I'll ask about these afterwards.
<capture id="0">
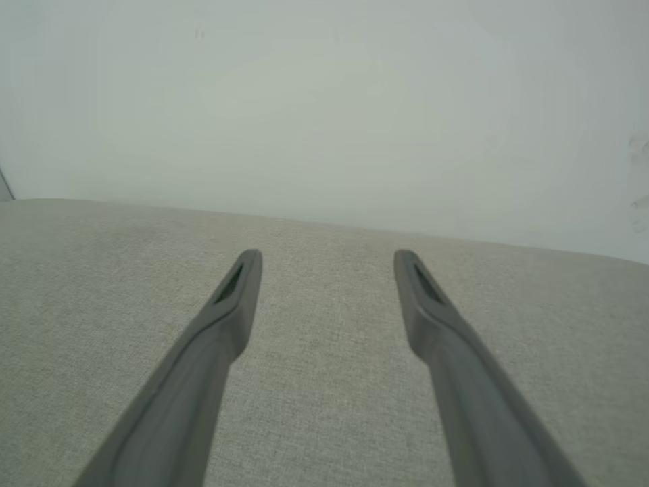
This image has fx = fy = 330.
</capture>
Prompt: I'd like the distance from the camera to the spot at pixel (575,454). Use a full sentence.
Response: The spot at pixel (575,454) lies at roughly 7.8 in from the camera.

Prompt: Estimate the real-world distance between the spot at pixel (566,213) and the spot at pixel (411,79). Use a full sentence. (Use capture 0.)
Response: distance from the spot at pixel (566,213) to the spot at pixel (411,79) is roughly 13.8 in

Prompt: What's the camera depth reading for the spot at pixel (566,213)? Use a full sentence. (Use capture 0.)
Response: As far as I can tell, the spot at pixel (566,213) is 22.0 in from the camera.

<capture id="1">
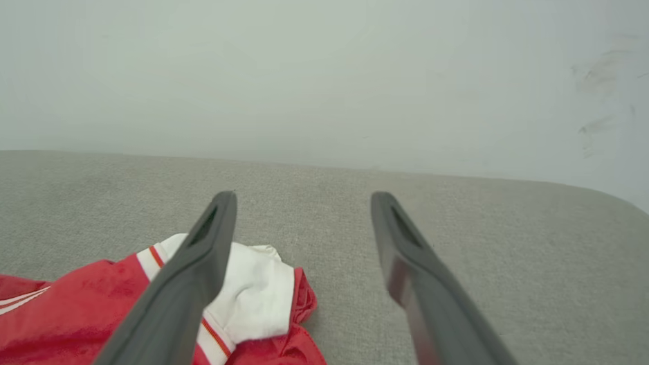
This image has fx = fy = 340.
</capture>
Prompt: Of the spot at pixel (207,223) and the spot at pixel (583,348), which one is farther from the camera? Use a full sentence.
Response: When the spot at pixel (583,348) and the spot at pixel (207,223) are compared by camera distance, the farther is the spot at pixel (583,348).

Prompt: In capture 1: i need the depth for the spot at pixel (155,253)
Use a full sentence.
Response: The depth of the spot at pixel (155,253) is 9.0 in.

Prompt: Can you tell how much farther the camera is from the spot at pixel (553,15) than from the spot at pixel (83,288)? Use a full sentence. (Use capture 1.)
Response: Seen from the camera, the spot at pixel (553,15) lies further off than the spot at pixel (83,288) by about 11.4 in.

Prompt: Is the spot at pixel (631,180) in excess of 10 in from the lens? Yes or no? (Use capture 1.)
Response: Yes.

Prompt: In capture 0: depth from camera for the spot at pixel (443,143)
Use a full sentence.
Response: The spot at pixel (443,143) has a depth from the camera of 21.6 in.

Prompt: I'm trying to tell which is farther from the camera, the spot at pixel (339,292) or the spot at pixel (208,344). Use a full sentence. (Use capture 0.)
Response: In terms of distance to the camera, between the spot at pixel (339,292) and the spot at pixel (208,344) the larger belongs to the spot at pixel (339,292).

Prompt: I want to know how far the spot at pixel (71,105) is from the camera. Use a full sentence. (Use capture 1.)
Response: The estimated depth of the spot at pixel (71,105) from the camera is 26.3 in.

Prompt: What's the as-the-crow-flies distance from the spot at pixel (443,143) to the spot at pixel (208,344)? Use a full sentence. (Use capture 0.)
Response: The direct distance between the spot at pixel (443,143) and the spot at pixel (208,344) works out to 21.9 in.

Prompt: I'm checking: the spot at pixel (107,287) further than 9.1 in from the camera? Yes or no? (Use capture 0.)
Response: Yes.

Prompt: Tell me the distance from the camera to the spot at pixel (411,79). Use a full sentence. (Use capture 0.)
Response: Measured from the camera, the spot at pixel (411,79) is 20.2 in away.

